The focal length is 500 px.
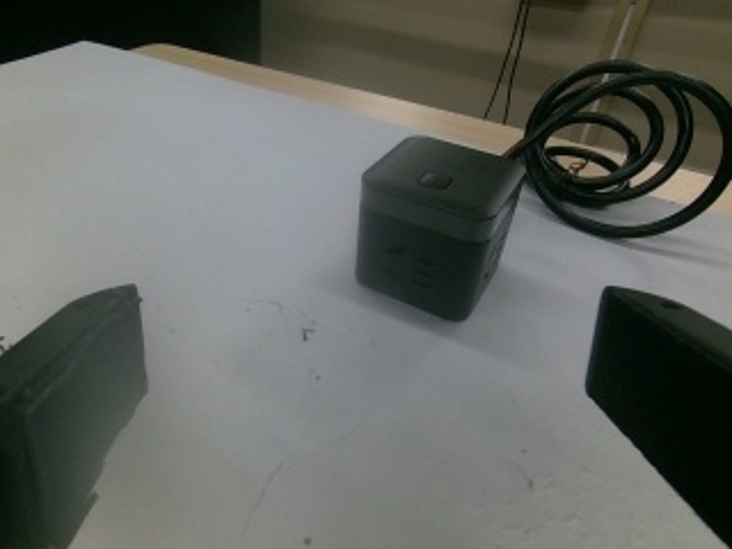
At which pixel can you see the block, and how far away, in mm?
(438,225), 205 mm

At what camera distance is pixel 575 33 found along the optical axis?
1273mm

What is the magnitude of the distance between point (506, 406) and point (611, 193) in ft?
0.564

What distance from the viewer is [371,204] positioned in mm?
215

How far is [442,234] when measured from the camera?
206 mm

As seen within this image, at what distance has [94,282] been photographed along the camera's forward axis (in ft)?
0.768

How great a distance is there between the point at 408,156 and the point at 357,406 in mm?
114

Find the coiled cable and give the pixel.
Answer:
(634,142)

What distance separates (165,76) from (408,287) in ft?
1.198

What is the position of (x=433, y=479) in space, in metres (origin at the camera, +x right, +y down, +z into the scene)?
(0.022, 0.069, 0.171)

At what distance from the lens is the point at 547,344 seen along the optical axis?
22.4 centimetres

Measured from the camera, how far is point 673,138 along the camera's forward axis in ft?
4.326

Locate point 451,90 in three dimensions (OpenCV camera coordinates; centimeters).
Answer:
(24.9, -54.1, 148.5)

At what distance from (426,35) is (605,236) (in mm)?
1310

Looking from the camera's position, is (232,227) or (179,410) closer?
(179,410)

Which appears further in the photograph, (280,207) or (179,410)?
(280,207)

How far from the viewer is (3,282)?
229 mm

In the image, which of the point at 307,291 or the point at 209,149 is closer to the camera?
the point at 307,291

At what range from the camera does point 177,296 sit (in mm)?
231
